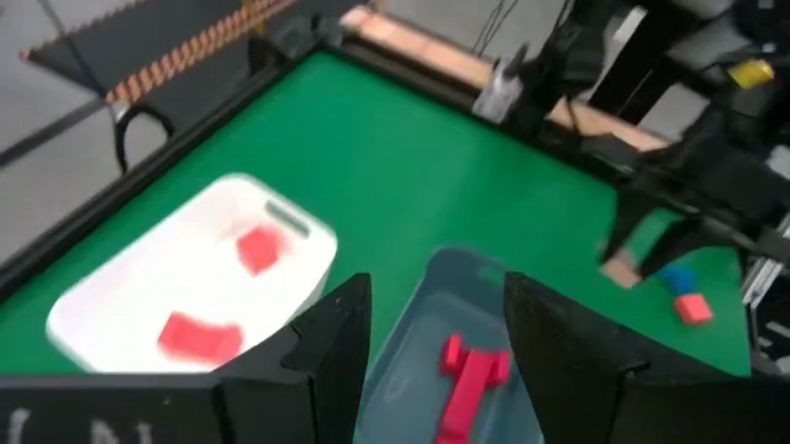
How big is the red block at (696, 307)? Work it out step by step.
True size ≈ 3.8 cm
Opposite edges: (680, 315), (707, 302)
Size in pixels = sqrt((707 - 680)^2 + (315 - 302)^2) = 30 px
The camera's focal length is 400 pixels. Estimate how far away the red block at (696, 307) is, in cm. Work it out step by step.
Depth = focal length * true size / size in pixels = 400 * 3.8 / 30 = 50.7 cm
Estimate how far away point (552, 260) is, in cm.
50.2
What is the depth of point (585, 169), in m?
0.607
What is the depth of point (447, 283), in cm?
42.5
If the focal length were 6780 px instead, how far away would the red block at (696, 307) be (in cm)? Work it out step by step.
Depth = focal length * true size / size in pixels = 6780 * 3.8 / 30 = 858.8 cm
